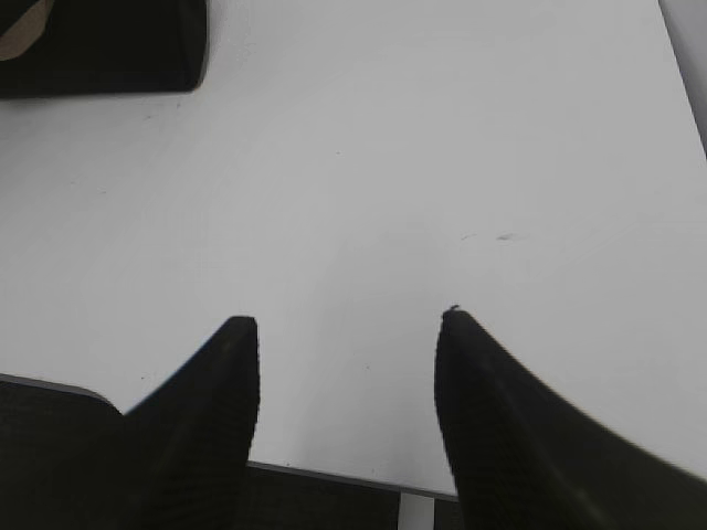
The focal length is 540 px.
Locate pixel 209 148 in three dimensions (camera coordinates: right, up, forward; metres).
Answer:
(-0.114, 0.075, 0.423)

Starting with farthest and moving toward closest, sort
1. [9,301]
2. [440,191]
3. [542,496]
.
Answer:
[440,191]
[9,301]
[542,496]

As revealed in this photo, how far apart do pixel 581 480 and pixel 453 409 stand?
0.145 feet

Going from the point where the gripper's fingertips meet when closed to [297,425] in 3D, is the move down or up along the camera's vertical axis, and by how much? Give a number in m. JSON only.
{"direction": "down", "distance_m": 0.080}

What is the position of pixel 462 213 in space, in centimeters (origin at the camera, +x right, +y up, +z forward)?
(7.9, 2.3, 40.2)

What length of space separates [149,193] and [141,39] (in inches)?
4.71

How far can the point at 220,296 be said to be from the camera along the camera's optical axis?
35.8 centimetres

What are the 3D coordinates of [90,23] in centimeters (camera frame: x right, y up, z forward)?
(-19.3, 16.1, 39.7)

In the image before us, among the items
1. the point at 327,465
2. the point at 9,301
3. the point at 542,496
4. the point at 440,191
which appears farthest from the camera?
the point at 440,191

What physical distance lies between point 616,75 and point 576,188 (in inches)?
5.50

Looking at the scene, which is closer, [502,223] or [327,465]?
[327,465]

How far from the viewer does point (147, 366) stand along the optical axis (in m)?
0.332

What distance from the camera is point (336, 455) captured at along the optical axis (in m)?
0.309

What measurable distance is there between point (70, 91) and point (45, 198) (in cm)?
9.8

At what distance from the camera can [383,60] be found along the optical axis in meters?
0.483

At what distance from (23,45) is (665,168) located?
0.489 meters

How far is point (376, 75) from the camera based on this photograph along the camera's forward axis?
1.551 ft

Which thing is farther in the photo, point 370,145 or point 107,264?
point 370,145

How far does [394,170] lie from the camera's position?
0.420 meters

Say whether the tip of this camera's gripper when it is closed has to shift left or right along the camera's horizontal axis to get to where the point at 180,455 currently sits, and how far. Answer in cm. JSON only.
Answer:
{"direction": "left", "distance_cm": 2.1}

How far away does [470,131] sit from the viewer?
1.455 feet

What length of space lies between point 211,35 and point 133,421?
47.3cm

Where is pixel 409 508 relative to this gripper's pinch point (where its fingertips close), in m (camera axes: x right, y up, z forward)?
(0.031, -0.124, 0.188)

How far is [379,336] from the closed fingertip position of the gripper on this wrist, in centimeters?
23.0

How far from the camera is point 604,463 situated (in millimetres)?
68

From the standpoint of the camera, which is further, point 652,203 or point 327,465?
point 652,203

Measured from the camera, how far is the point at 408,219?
0.397m
